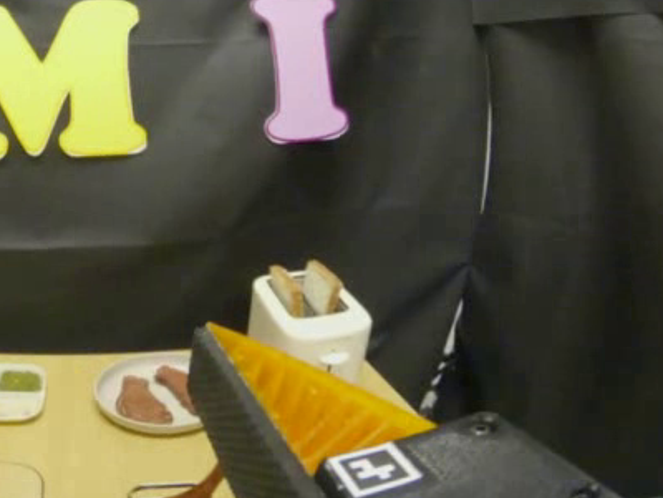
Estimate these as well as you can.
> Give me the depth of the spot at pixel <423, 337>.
124.3 cm.
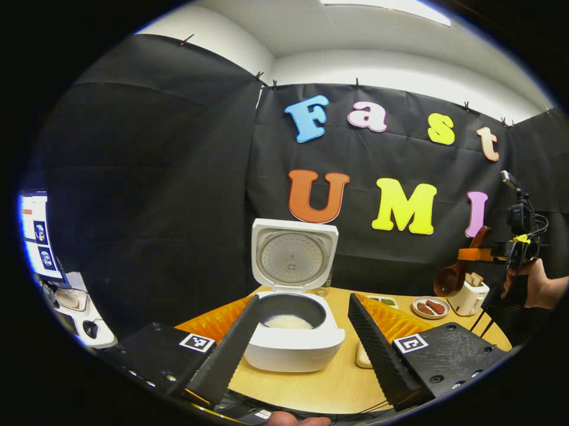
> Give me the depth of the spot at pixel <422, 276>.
72.2 cm.
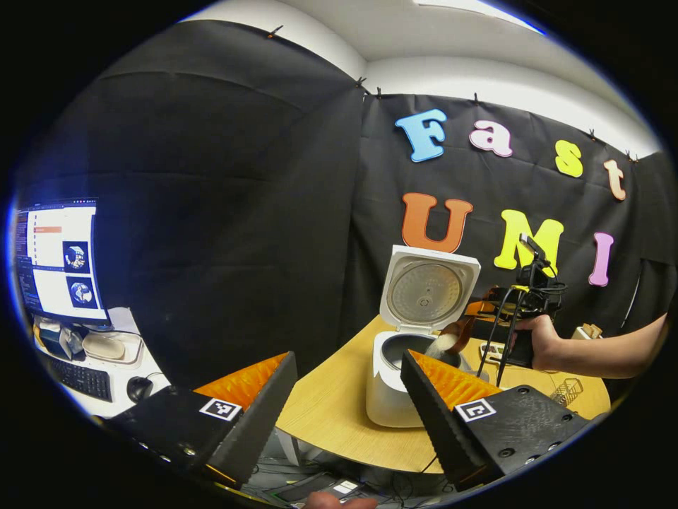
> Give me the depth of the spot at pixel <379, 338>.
47.4 cm.
